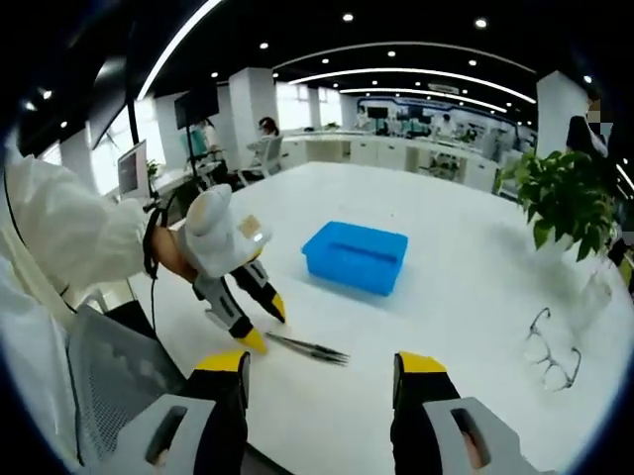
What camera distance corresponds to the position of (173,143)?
325.9 cm

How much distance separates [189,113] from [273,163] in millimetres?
1129

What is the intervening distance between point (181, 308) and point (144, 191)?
55.6 cm

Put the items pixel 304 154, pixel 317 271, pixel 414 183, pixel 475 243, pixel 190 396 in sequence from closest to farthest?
pixel 190 396 → pixel 317 271 → pixel 475 243 → pixel 414 183 → pixel 304 154

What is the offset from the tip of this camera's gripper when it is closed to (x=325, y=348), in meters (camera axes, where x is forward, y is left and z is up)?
(0.133, -0.004, -0.064)

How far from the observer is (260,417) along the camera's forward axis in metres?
0.184

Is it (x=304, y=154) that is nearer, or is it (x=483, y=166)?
(x=483, y=166)

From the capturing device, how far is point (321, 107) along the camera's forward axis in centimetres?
506.5

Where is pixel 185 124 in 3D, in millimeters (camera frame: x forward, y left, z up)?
(1353, 1217, 1188)

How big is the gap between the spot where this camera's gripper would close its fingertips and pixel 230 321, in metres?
0.138

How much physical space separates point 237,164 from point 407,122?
4.402 m

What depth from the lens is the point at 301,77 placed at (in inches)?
159.44

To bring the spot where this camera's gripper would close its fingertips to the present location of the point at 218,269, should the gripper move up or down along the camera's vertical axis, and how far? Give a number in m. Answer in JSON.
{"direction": "up", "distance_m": 0.048}

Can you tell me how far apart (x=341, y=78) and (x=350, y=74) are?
35.6 cm

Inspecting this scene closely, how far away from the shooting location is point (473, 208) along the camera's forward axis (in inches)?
23.55

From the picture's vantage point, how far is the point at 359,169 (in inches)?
39.60

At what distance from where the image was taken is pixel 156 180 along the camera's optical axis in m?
2.097

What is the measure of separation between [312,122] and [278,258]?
6155 millimetres

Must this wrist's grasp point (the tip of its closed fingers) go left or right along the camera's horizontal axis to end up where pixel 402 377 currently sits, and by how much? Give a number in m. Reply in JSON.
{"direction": "right", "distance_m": 0.032}

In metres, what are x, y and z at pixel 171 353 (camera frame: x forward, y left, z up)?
(0.247, 0.235, -0.160)

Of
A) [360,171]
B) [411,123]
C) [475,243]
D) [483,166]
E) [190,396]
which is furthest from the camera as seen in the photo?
[411,123]

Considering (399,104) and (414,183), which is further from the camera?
(399,104)

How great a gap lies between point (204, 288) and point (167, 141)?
16.143ft

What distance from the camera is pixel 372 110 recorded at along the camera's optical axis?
14.624 ft

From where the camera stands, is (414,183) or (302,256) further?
(414,183)

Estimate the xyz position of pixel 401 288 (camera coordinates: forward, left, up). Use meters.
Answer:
(0.338, -0.142, -0.059)

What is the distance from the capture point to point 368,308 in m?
0.312
